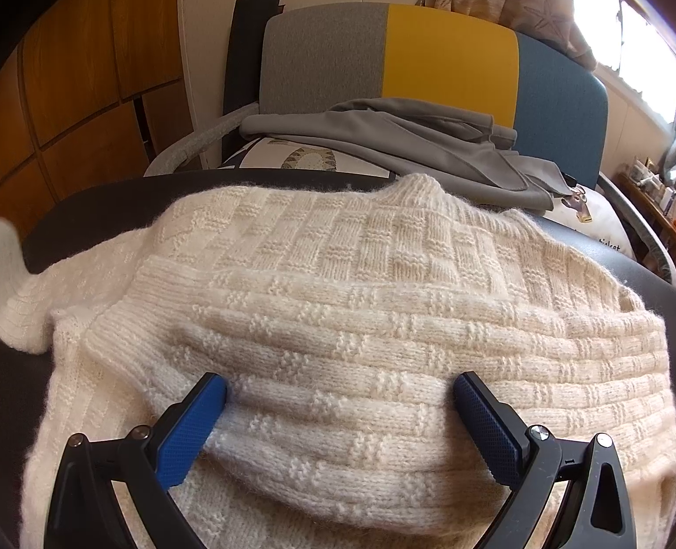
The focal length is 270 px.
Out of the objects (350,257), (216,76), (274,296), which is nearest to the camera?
(274,296)

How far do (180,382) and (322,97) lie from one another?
79.4cm

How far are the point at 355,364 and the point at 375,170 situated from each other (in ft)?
1.524

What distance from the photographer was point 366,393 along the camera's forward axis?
98mm

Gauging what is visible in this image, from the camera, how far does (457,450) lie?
83 millimetres

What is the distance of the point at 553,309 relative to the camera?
0.136m

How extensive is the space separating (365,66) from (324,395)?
0.797 meters

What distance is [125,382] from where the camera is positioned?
101 millimetres

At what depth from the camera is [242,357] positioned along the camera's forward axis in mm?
111

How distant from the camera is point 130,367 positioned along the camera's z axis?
0.339 feet

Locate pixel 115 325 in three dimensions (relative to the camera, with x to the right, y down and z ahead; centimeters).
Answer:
(-12.9, 2.6, 11.6)

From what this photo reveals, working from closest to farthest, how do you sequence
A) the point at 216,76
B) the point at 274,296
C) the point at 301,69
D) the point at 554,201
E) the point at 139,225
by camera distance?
the point at 274,296 → the point at 139,225 → the point at 554,201 → the point at 301,69 → the point at 216,76

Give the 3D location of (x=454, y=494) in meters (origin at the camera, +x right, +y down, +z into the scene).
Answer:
(0.045, 0.083, 0.071)

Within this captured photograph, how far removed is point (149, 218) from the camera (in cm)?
24.7

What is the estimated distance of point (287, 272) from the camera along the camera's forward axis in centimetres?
14.3

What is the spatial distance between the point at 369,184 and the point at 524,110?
2.174 feet

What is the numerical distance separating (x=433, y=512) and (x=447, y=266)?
129 mm

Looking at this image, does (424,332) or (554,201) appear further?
(554,201)

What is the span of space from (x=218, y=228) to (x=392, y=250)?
126 mm

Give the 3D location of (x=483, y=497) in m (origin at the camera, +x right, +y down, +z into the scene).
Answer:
(0.059, 0.087, 0.068)

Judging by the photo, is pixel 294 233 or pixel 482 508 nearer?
pixel 482 508

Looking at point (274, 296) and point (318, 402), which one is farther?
point (274, 296)

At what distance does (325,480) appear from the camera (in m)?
0.079
